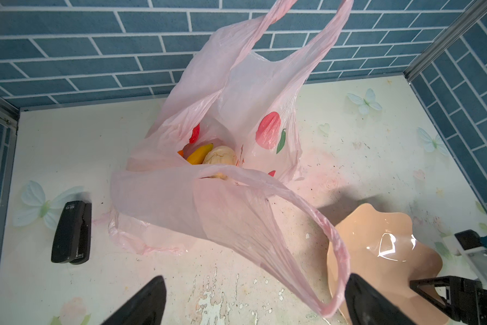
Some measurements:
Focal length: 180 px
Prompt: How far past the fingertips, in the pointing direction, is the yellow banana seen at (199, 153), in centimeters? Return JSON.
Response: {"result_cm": 35.0}

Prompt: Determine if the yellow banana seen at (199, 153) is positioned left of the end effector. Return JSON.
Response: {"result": true}

